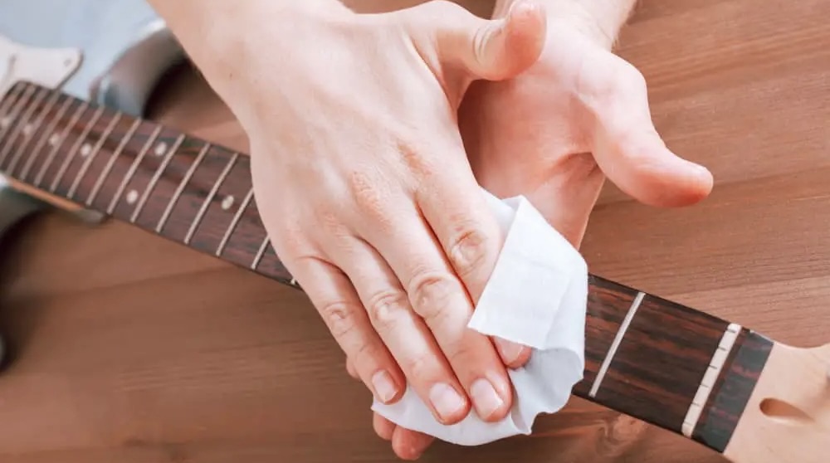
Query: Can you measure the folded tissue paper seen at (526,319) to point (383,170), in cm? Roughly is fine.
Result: Roughly 9 centimetres in a straight line.
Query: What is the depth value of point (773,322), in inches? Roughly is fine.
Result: Looks like 16 inches.
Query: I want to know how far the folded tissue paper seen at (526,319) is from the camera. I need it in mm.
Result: It's 374 millimetres away.
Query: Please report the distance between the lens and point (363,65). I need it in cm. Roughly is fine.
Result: It's 45 centimetres away.
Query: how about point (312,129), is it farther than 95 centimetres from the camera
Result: no
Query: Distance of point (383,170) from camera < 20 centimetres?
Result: no
